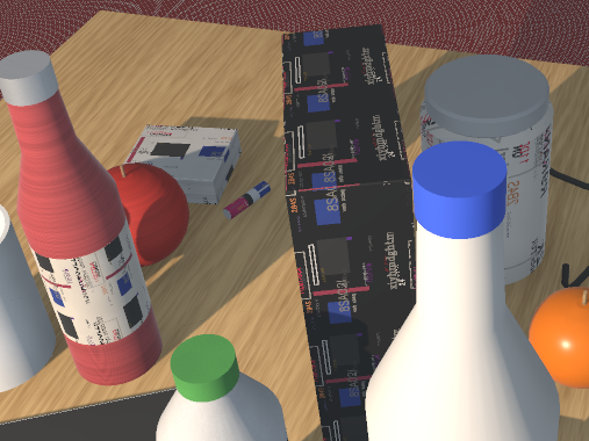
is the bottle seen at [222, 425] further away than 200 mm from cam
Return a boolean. True
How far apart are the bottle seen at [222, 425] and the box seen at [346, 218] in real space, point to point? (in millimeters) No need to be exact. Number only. 112
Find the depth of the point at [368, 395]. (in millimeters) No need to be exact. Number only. 384
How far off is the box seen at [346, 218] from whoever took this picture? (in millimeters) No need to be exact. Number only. 460
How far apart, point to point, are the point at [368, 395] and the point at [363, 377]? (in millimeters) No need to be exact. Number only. 150
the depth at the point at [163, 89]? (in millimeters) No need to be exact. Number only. 938
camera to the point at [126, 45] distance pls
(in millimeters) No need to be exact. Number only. 1013
